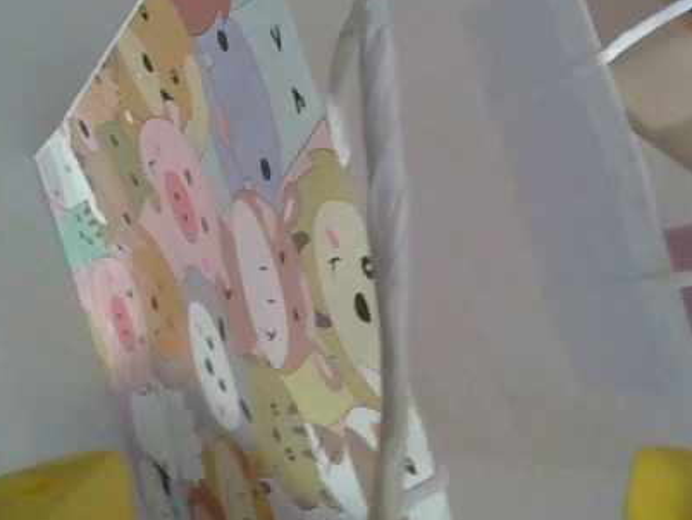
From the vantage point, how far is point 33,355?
1.161 ft

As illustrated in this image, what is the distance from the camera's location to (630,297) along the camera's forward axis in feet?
0.696

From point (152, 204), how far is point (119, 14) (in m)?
0.196

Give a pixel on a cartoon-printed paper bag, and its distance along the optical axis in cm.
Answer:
[247, 300], 21.2 cm

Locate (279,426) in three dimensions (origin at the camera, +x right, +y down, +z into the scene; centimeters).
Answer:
(-2.1, 5.2, 21.7)

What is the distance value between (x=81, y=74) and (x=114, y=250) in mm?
127

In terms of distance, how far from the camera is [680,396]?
0.215 metres

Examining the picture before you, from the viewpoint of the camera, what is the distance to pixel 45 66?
0.375 m

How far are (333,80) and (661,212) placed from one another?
0.657m

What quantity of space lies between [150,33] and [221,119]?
0.047m

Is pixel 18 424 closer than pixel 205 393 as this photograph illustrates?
No

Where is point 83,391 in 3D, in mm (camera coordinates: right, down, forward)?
(-139, 69, 365)

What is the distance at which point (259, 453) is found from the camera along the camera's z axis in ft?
0.795

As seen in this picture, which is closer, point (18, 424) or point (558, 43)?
point (558, 43)

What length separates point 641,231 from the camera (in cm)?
21.3

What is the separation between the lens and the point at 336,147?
152 millimetres

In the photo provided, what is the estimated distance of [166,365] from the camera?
0.306 m
